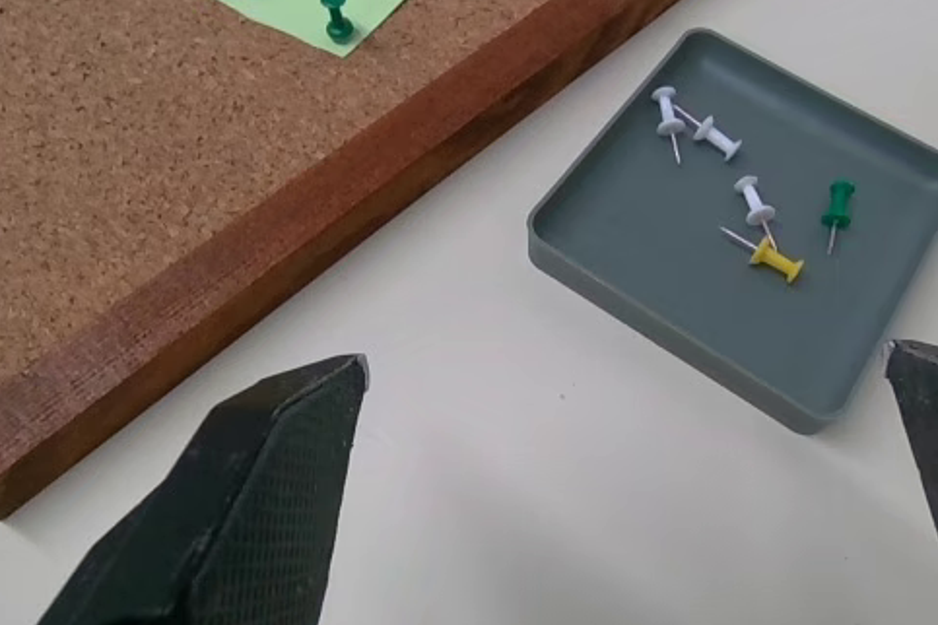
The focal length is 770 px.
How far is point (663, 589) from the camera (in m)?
0.163
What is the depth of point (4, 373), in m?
0.166
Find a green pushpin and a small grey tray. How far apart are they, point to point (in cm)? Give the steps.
Green pushpin: pixel (338, 26), depth ≈ 21.2 cm
Small grey tray: pixel (624, 230), depth ≈ 20.0 cm
Difference in the image plane ≈ 9.8 cm
Depth difference = 21.2 - 20.0 = 1.2 cm
Distance = sqrt(difference in the image plane^2 + depth difference^2) = sqrt(9.8^2 + 1.2^2) = 9.9 cm
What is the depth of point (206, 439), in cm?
7.1
